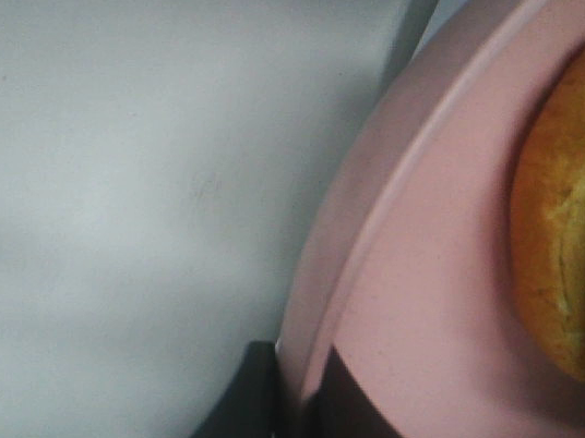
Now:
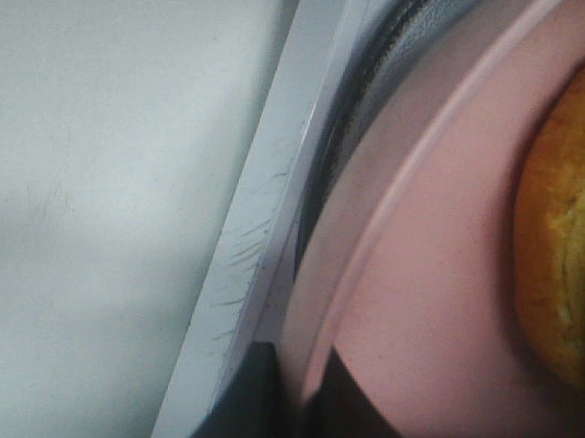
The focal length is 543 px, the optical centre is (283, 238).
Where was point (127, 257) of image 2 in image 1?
[244, 233]
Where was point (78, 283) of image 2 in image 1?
[207, 249]
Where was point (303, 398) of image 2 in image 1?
on the gripper
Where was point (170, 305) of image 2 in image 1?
[269, 278]
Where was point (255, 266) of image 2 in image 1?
hidden
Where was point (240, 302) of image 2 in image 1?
hidden
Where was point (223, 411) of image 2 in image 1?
on the gripper
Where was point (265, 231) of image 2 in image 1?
hidden
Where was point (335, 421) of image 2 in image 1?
on the gripper
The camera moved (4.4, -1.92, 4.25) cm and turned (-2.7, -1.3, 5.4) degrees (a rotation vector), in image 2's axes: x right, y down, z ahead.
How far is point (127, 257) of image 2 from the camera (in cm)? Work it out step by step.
In image 1: (244, 233)
Lens distortion: small
With the camera's turn undone = (244, 233) rotated by (2.7, 1.3, -5.4) degrees = (255, 211)
Parallax in x = 255 - 127 = 128 px
Pixels from centre = 255 - 283 = -28 px
Depth = (focal length * move right - pixels from centre * move ahead) / parallax = (543 * 4.4 - (-28) * 4.25) / 128 = (2389.2 - (-119)) / 128 = 2508.2 / 128 = 19.6 cm
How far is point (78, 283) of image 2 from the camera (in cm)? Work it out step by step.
In image 1: (207, 249)
Lens distortion: small
With the camera's turn undone = (207, 249) rotated by (2.7, 1.3, -5.4) degrees = (220, 230)
Parallax in x = 220 - 78 = 142 px
Pixels from centre = 220 - 283 = -63 px
Depth = (focal length * move right - pixels from centre * move ahead) / parallax = (543 * 4.4 - (-63) * 4.25) / 142 = (2389.2 - (-267.75)) / 142 = 2656.95 / 142 = 18.7 cm
